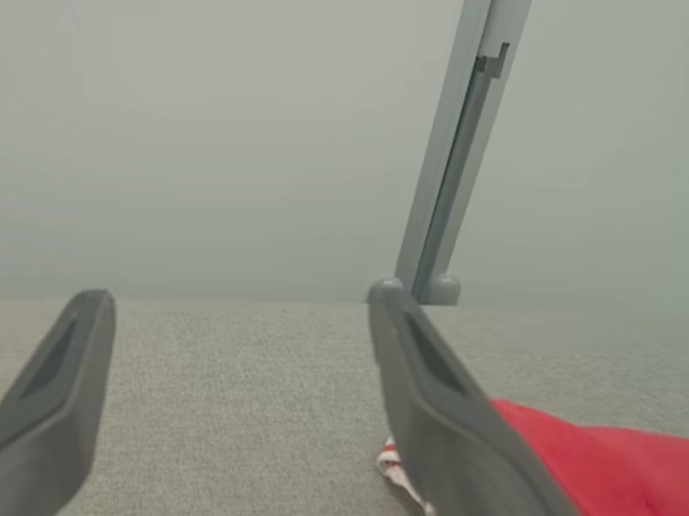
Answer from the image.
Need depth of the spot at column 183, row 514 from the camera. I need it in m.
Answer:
0.226 m
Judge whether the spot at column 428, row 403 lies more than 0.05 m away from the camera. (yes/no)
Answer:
yes
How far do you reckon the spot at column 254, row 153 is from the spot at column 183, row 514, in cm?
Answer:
44.8 cm
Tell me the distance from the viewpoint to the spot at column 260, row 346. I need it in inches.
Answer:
13.5 in
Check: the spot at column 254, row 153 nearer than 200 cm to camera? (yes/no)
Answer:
yes
